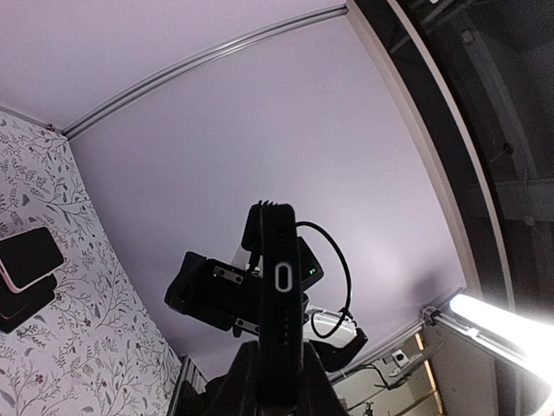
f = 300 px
Tell me how far it is between the spot at column 370, row 241 and the spot at column 492, row 86. Measure in centimetres. Round it. Say it as you would aloud.
One hundred ninety-nine centimetres.
distance camera the spot at column 402, row 35
Measure in centimetres. Round it. Say it as you would aloud.
Two hundred twenty-eight centimetres.
In this picture, how far from the camera is the spot at column 370, row 241 (centimetres)? Round it. Say it as you would aloud.
Eighty-four centimetres.
What's the z-distance of the spot at column 465, row 259 from the camera (centimetres)? Round it. Say it as you would aloud.
Two hundred fifty centimetres.
Would you say the spot at column 474, row 222 lies more than 100 centimetres from where the camera is?
Yep.
Judge whether the spot at column 512, row 78 lies more than 300 centimetres away from the camera.
Nope.
Distance of the spot at column 474, row 222 relative to the spot at column 487, row 333 (centimetres)? Round it. Say it as you would aloud.
Two hundred twenty-two centimetres.
